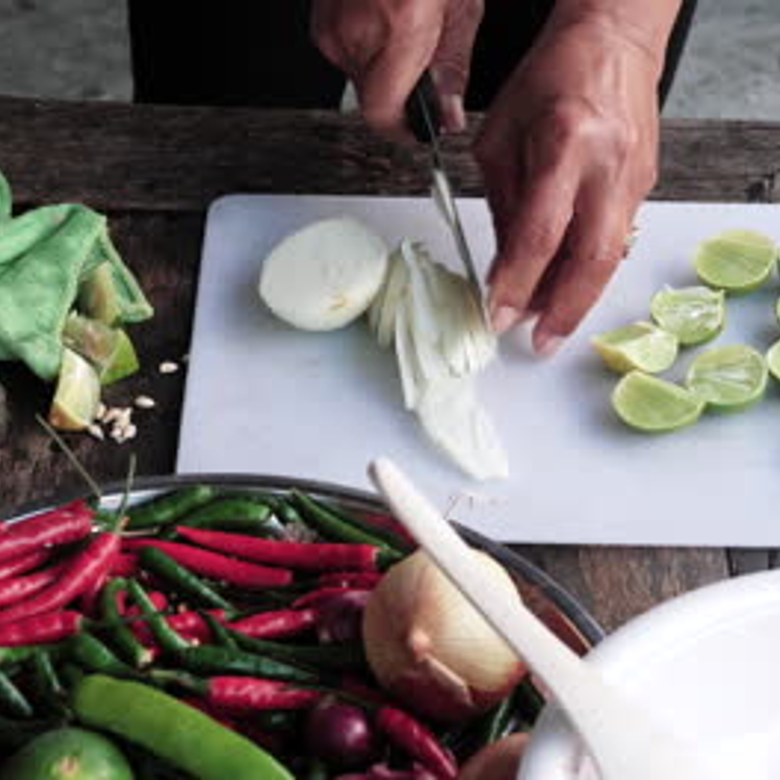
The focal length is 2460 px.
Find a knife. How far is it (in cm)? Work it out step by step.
Pixel: (438, 175)
Opposite edges: (418, 81), (486, 323)
Size in the image = √((486 - 418)² + (323 - 81)²) = 251 px
Physical size ≈ 12.8 cm
Distance = focal length × physical size / size in the image = 2460 × 12.8 / 251 = 125.5 cm
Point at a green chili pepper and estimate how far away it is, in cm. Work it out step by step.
Pixel: (240, 663)
Opposite edges: (178, 654), (320, 678)
Size in the image = √((320 - 178)² + (678 - 654)²) = 144 px
Physical size ≈ 5.9 cm
Distance = focal length × physical size / size in the image = 2460 × 5.9 / 144 = 100.8 cm
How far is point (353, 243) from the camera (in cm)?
125.0
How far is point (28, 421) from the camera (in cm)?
116.1
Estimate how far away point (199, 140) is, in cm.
133.6
